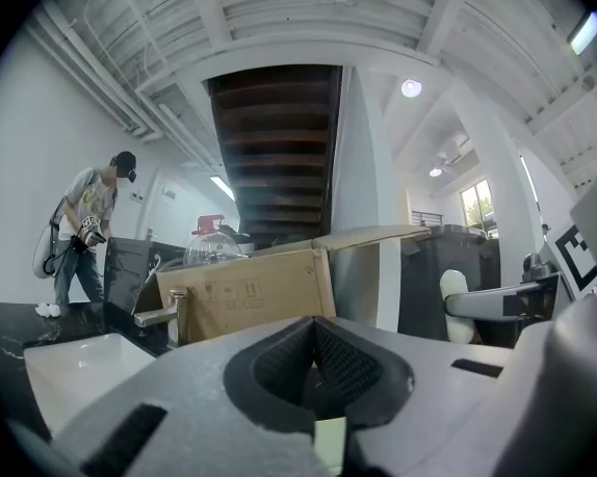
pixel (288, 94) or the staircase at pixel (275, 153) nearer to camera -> The closer one is pixel (288, 94).
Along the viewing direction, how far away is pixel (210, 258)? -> That's 0.55 meters.
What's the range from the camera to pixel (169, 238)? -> Depth: 2.36 meters.
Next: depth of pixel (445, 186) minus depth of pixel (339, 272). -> Close to 2.72 meters.
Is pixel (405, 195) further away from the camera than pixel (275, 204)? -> No
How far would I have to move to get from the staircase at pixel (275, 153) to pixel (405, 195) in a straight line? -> approx 1.72 meters
